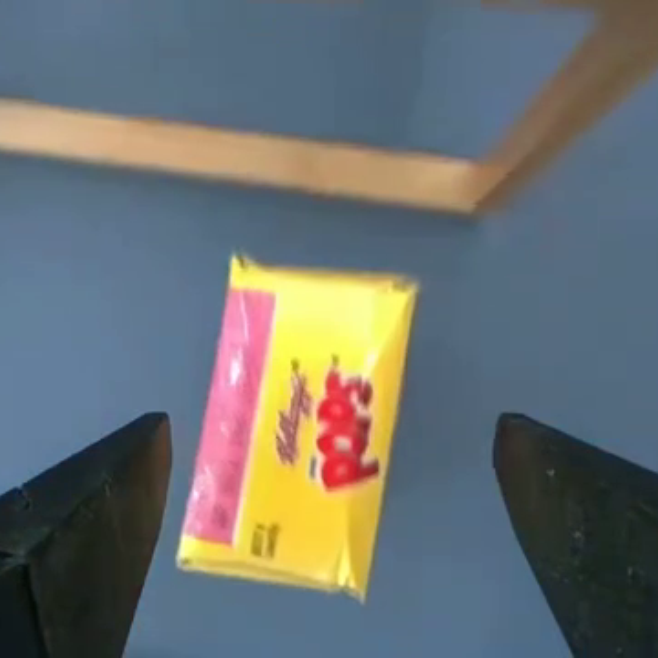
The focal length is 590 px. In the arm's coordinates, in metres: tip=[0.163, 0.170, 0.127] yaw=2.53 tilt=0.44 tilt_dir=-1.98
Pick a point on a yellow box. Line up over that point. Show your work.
Yellow box: at (304, 430)
Going straight down, the gripper lands at: (336, 432)
Gap right in the picture ≈ -0.006 m
Gap up in the picture ≈ 0.000 m
Picture right, in the arm's axes = (cos(yaw), sin(yaw)) = (cos(2.53), sin(2.53)) = (-0.819, 0.574)
Picture up, in the arm's axes = (-sin(yaw), cos(yaw)) = (-0.574, -0.819)
Move = gap right × picture right + gap up × picture up = -0.006 × (-0.819, 0.574) + 0.000 × (-0.574, -0.819) = (0.005, -0.003) m
Goal = tip + move = (0.163, 0.170) + (0.005, -0.003) = (0.168, 0.167) m
Distance to move = √(0.005² + (-0.003)²) = 0.006 m
Lined up before the move (within 0.02 m)? 0.006 < 0.02, so yes
